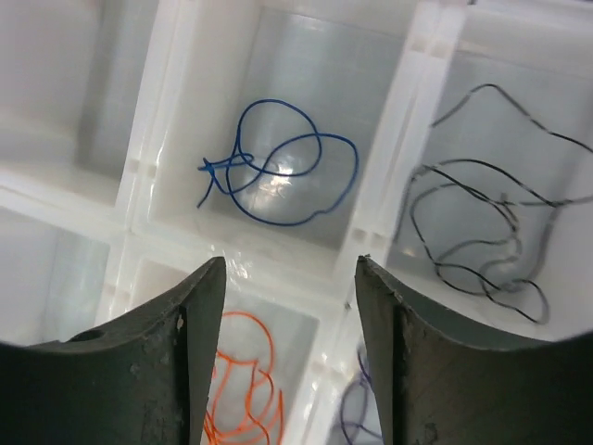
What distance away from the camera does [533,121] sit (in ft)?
0.712

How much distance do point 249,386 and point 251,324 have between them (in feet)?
0.157

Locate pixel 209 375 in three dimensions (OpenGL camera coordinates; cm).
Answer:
(-2.9, -5.1, -12.1)

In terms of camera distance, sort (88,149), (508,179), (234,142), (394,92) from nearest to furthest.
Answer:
(394,92)
(508,179)
(234,142)
(88,149)

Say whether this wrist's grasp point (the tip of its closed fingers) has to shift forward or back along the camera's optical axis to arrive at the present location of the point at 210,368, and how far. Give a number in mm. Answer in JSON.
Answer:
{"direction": "back", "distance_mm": 26}

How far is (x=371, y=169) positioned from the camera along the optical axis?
165 mm

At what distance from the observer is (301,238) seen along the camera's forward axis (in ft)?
0.829

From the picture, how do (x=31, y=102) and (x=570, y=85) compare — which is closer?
(x=570, y=85)

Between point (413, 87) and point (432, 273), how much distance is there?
0.128 metres

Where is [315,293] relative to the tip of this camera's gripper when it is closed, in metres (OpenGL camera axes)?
(0.012, -0.016, -0.027)

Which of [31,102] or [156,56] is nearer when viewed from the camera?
[156,56]

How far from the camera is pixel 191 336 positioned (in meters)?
0.100

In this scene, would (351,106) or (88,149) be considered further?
(88,149)

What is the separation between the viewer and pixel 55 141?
0.258m

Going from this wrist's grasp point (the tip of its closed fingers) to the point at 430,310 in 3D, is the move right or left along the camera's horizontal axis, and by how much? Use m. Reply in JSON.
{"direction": "right", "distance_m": 0.036}

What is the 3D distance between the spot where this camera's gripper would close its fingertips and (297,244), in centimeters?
9.2

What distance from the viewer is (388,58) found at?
229 mm

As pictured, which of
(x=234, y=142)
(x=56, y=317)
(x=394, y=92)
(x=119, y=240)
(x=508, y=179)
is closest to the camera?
(x=394, y=92)

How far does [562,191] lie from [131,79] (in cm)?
29.9

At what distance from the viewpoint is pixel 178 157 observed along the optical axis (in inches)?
7.74

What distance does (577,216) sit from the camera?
7.78 inches

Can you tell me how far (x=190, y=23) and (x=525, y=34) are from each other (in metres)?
0.172

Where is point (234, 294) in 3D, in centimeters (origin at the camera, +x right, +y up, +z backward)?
(-4.4, -5.2, -26.5)

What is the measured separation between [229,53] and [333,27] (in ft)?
0.232

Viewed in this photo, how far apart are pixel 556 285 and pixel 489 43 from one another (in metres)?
0.141

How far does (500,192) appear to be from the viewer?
225 mm

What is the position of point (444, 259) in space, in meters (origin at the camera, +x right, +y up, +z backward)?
(0.097, -0.023, -0.234)
